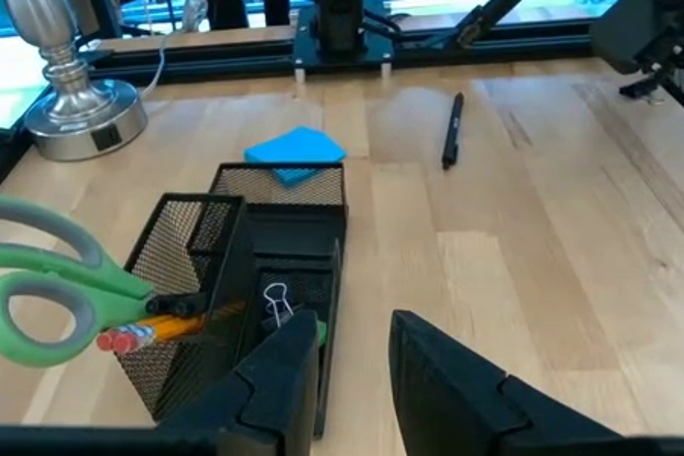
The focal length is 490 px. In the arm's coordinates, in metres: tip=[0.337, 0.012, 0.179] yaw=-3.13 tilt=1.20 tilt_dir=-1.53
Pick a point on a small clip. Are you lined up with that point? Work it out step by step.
Small clip: pixel (276, 300)
Going straight down, the gripper lands: below the image
Gap right in the image: about -0.044 m
Gap up in the image: about 0.157 m
Image right, in the arm's axes = (cos(yaw), sin(yaw)) = (cos(-3.13), sin(-3.13)) = (-1.000, -0.012)
Image up, in the arm's axes = (-sin(yaw), cos(yaw)) = (0.012, -1.000)
Move = gap right * image right + gap up * image up = -0.044 * (-1.000, -0.012) + 0.157 * (0.012, -1.000) = (0.046, -0.156) m
Goal = tip + move = (0.337, 0.012) + (0.046, -0.156) = (0.383, -0.144) m
Distance to move = sqrt(0.046^2 + (-0.156)^2) = 0.163 m
Lined up (within 0.02 m)? 0.163 >= 0.02, so no
